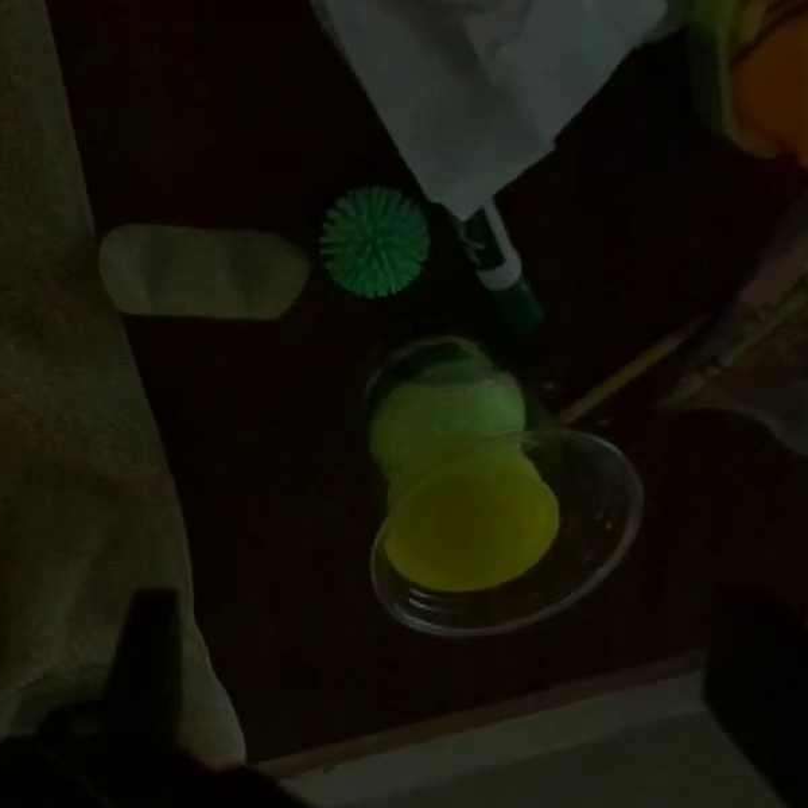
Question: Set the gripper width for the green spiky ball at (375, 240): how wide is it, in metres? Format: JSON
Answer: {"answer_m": 0.038}

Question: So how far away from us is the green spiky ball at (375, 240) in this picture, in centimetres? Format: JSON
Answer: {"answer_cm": 34.4}

